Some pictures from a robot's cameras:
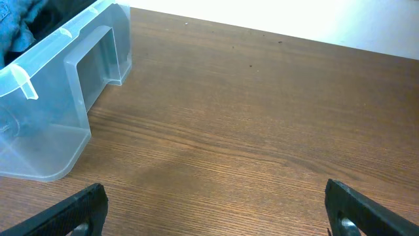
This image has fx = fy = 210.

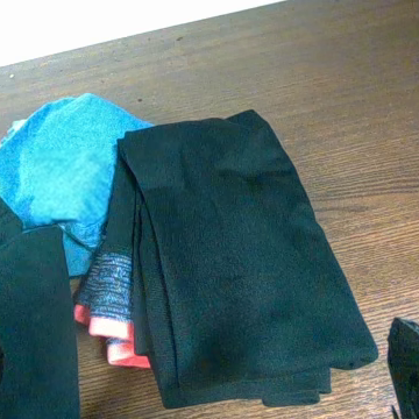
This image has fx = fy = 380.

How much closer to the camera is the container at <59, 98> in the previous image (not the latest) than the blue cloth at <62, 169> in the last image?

82mm

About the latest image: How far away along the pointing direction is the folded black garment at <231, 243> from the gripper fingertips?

107mm

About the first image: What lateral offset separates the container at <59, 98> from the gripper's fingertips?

Left: 141mm

